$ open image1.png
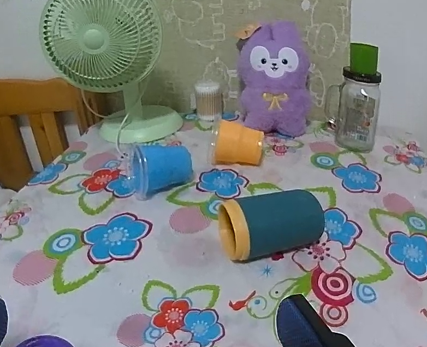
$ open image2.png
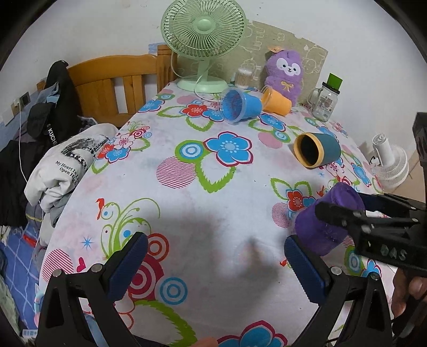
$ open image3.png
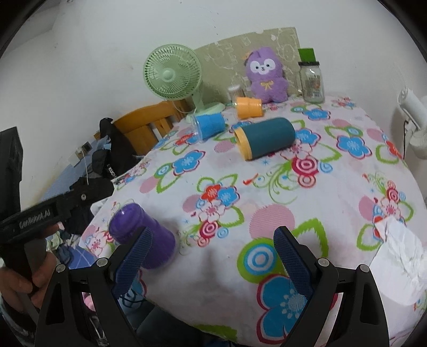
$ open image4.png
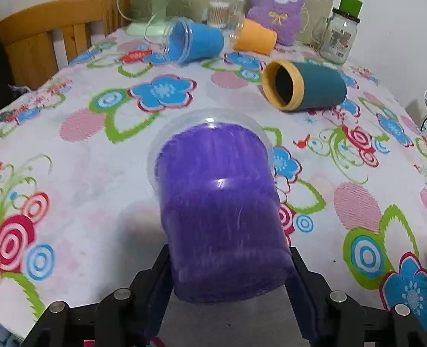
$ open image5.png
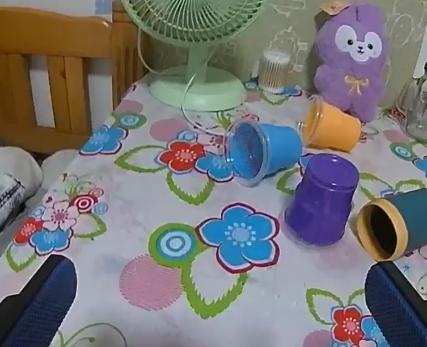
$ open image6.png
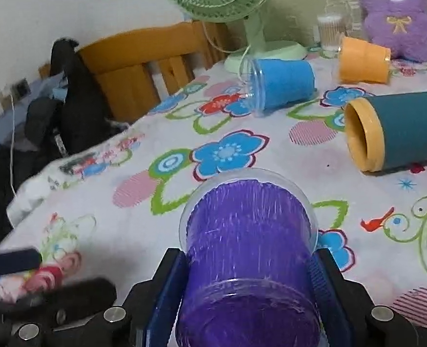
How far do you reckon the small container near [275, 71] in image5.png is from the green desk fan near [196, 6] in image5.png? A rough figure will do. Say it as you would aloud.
Two hundred fifty-three millimetres.

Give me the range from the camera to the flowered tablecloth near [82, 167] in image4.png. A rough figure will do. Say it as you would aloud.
One hundred eighty-two millimetres.

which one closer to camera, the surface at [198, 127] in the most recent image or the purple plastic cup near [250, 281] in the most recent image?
The purple plastic cup near [250, 281] in the most recent image.

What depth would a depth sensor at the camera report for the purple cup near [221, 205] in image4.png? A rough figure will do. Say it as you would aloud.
Ninety-one millimetres.

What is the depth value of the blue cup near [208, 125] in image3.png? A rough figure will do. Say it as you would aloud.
Four hundred six millimetres.

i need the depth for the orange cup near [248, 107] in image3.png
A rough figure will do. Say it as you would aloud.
Four hundred nineteen millimetres.

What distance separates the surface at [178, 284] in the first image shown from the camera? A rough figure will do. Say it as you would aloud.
Three hundred twenty-six millimetres.

